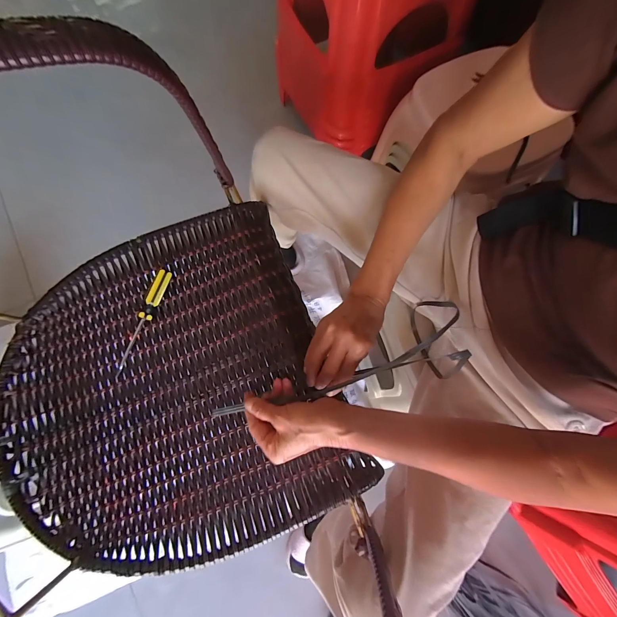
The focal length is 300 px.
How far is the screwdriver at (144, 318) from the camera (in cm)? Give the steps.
Edge pixels: (166, 271), (117, 373)
Physical size parallel to the image plane ≈ 14.3 cm
Size in the image = √((166 − 117)² + (373 − 271)²) = 113 px
Distance = focal length × physical size / size in the image = 300 × 14.3 / 113 = 38.0 cm
